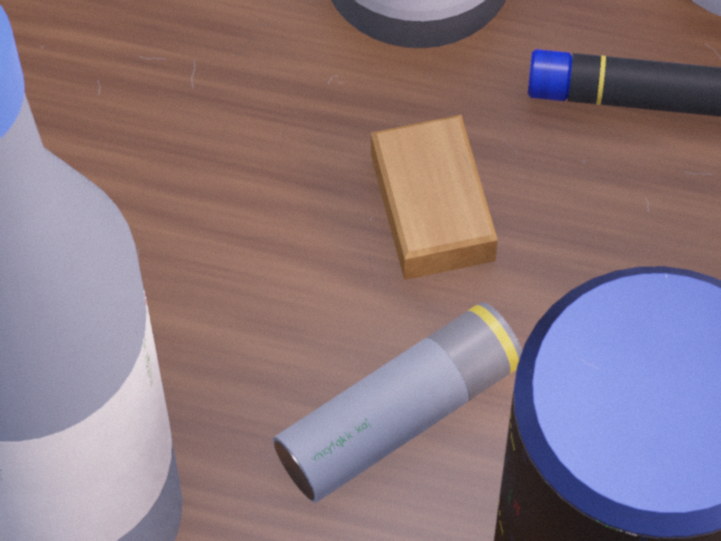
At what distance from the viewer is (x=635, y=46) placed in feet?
2.318

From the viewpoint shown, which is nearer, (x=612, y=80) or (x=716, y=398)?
(x=716, y=398)

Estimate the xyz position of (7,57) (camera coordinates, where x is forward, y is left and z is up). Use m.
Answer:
(0.433, 0.065, 0.039)

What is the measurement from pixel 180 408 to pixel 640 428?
17.6 centimetres

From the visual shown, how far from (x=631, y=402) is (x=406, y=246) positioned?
150 mm

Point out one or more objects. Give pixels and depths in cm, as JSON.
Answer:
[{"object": "battery", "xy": [397, 401], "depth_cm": 63.1}]

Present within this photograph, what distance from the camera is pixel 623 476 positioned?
0.512 metres

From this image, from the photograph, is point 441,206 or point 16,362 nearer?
point 16,362

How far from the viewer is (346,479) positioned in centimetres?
63.1

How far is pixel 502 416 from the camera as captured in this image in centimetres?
65.1

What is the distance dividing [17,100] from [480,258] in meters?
0.246

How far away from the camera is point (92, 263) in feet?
1.631

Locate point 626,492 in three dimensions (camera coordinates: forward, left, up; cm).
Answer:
(51.0, -5.8, -4.8)

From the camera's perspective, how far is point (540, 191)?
0.684 meters

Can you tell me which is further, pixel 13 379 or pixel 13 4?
pixel 13 4

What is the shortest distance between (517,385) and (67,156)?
213 millimetres

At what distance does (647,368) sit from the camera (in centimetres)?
52.3

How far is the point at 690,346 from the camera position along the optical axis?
526 mm
